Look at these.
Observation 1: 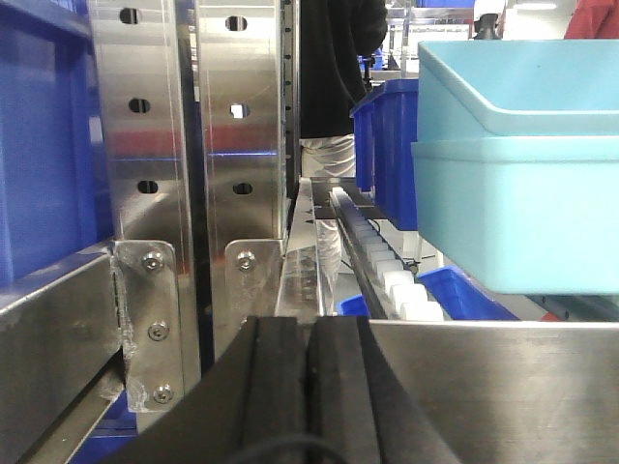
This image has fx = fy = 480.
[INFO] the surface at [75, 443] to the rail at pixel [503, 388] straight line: 24 cm
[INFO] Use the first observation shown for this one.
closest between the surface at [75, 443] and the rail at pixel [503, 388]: The rail at pixel [503, 388]
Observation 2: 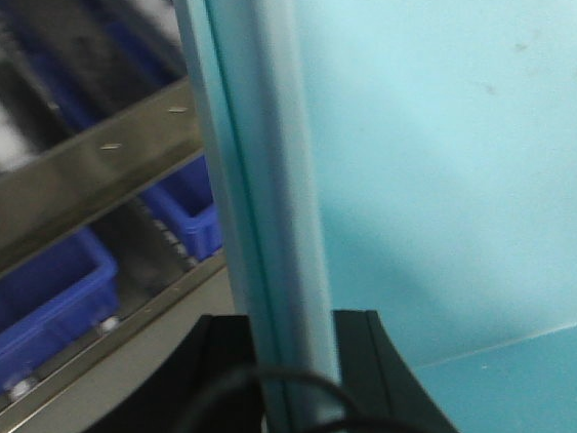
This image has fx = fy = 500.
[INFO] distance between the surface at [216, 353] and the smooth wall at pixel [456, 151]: 12 cm
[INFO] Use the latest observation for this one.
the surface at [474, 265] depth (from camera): 19 cm
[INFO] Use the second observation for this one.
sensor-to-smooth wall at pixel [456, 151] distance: 17 cm
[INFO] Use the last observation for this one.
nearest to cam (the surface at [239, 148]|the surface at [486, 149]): The surface at [239, 148]
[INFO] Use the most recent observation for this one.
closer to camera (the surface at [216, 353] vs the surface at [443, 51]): The surface at [216, 353]
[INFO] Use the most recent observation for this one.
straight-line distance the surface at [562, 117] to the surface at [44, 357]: 79 cm
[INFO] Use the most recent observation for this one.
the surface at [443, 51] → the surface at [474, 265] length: 8 cm
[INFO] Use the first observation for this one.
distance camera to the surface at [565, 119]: 26 cm
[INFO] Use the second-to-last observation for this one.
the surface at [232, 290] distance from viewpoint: 32 cm
